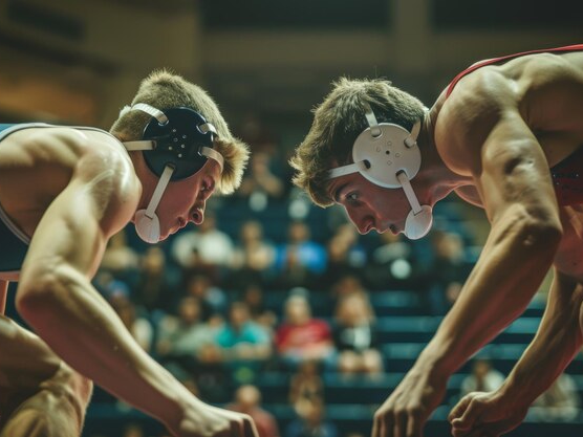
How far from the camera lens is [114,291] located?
1056 centimetres

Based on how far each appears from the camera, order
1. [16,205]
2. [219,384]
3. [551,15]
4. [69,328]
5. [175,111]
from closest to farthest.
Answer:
[69,328], [16,205], [175,111], [219,384], [551,15]

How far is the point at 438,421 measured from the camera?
9586 mm

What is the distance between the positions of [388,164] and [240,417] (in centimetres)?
144

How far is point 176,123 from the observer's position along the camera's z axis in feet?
11.0

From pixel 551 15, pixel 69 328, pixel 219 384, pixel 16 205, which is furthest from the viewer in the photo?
pixel 551 15

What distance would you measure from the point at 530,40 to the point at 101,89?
324 inches

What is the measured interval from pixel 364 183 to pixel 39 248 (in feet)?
5.13

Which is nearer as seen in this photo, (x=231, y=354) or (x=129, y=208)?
(x=129, y=208)

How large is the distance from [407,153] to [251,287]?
8.09 metres

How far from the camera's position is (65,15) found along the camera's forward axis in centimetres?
1643

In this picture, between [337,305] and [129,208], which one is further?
[337,305]

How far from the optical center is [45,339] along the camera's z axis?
2350 mm

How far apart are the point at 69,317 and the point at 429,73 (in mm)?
14964

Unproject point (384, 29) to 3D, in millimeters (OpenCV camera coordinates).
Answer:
(1816, -3693, 17449)

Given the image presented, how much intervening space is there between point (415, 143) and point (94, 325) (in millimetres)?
1613

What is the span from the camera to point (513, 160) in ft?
8.82

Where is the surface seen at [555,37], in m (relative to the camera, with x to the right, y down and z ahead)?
(4.98, -3.43, 16.88)

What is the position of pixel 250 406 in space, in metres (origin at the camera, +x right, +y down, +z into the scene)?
(-0.43, 1.95, 9.25)

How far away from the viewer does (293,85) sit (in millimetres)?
17080

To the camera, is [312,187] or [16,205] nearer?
[16,205]

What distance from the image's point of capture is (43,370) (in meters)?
2.91

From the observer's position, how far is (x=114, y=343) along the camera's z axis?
91.3 inches
